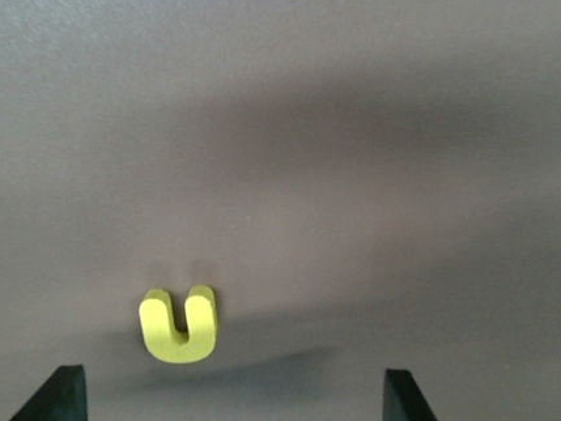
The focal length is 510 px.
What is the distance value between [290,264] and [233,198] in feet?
0.10

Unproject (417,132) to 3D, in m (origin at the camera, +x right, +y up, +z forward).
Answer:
(0.041, 0.024, 0.152)

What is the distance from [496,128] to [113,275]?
0.421 feet

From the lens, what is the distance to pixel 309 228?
161 millimetres

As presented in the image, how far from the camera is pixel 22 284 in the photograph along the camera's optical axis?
16.4 cm

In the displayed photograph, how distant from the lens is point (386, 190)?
0.16 meters

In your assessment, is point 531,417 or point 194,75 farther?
point 531,417

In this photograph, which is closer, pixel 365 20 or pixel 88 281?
pixel 365 20

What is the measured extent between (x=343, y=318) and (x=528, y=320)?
0.208 feet

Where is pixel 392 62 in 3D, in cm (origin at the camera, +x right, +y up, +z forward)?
(3.3, 4.3, 14.6)

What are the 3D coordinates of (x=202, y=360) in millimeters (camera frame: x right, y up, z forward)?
(-27, -51, 175)

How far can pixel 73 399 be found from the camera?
0.14m

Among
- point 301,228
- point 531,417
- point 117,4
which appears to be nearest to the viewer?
point 117,4

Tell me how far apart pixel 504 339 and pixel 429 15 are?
0.362 feet

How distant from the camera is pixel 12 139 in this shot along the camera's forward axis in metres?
0.15

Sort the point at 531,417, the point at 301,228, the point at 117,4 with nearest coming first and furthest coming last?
the point at 117,4 < the point at 301,228 < the point at 531,417

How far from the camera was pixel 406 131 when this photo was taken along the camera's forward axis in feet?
0.50

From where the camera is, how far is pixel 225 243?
0.531ft

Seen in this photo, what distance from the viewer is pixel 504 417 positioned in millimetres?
185

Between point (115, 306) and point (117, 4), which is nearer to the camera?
point (117, 4)

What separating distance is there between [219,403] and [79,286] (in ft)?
0.21

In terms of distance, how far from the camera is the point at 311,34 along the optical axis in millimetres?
143
